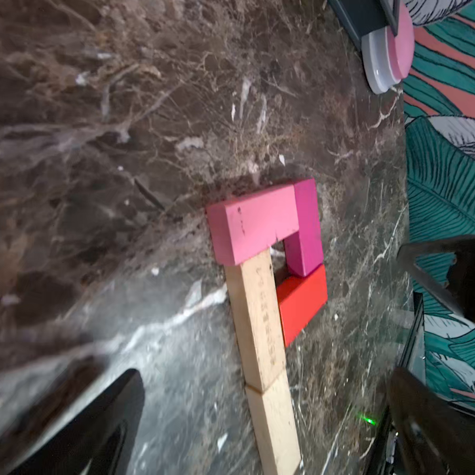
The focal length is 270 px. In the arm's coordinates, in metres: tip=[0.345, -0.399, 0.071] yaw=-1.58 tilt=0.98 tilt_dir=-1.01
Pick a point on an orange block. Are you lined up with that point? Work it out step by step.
Orange block: pixel (303, 292)
Spot straight below the gripper: (180, 344)
Error right in the image: about 0.085 m
Error up in the image: about 0.011 m
Image right, in the arm's axes = (cos(yaw), sin(yaw)) = (cos(-1.58), sin(-1.58)) = (-0.009, -1.000)
Image up, in the arm's axes = (-sin(yaw), cos(yaw)) = (1.000, -0.009)
Move = error right * image right + error up * image up = 0.085 * (-0.009, -1.000) + 0.011 * (1.000, -0.009) = (0.010, -0.085) m
New position = tip + move = (0.345, -0.399) + (0.010, -0.085) = (0.355, -0.484) m
Distance to move = sqrt(0.010^2 + (-0.085)^2) = 0.086 m
Lined up (within 0.02 m)? 0.086 >= 0.02, so no
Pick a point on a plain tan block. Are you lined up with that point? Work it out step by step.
Plain tan block: pixel (271, 408)
Spot straight below the gripper: (180, 344)
Error right in the image: about 0.053 m
Error up in the image: about -0.050 m
Image right, in the arm's axes = (cos(yaw), sin(yaw)) = (cos(-1.58), sin(-1.58)) = (-0.009, -1.000)
Image up, in the arm's axes = (-sin(yaw), cos(yaw)) = (1.000, -0.009)
Move = error right * image right + error up * image up = 0.053 * (-0.009, -1.000) + (-0.050) * (1.000, -0.009) = (-0.050, -0.053) m
New position = tip + move = (0.345, -0.399) + (-0.050, -0.053) = (0.295, -0.452) m
Distance to move = sqrt((-0.050)^2 + (-0.053)^2) = 0.073 m
Lined up (within 0.02 m)? 0.073 >= 0.02, so no
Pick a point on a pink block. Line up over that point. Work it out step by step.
Pink block: pixel (252, 220)
Spot straight below the gripper: (180, 344)
Error right in the image: about 0.032 m
Error up in the image: about 0.055 m
Image right, in the arm's axes = (cos(yaw), sin(yaw)) = (cos(-1.58), sin(-1.58)) = (-0.009, -1.000)
Image up, in the arm's axes = (-sin(yaw), cos(yaw)) = (1.000, -0.009)
Move = error right * image right + error up * image up = 0.032 * (-0.009, -1.000) + 0.055 * (1.000, -0.009) = (0.055, -0.032) m
New position = tip + move = (0.345, -0.399) + (0.055, -0.032) = (0.400, -0.431) m
Distance to move = sqrt(0.055^2 + (-0.032)^2) = 0.064 m
Lined up already (within 0.02 m)? 0.064 >= 0.02, so no
